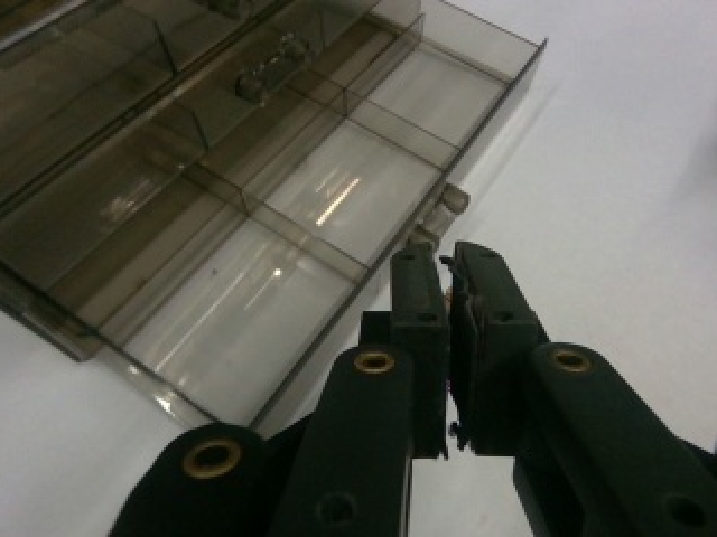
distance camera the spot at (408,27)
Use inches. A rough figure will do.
10 inches

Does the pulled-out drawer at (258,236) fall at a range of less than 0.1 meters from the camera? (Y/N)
N

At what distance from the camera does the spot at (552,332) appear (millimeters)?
186 millimeters

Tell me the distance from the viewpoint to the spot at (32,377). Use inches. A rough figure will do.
7 inches

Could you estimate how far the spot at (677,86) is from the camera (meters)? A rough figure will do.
0.25 meters

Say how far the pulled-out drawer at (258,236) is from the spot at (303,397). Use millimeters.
71 millimeters

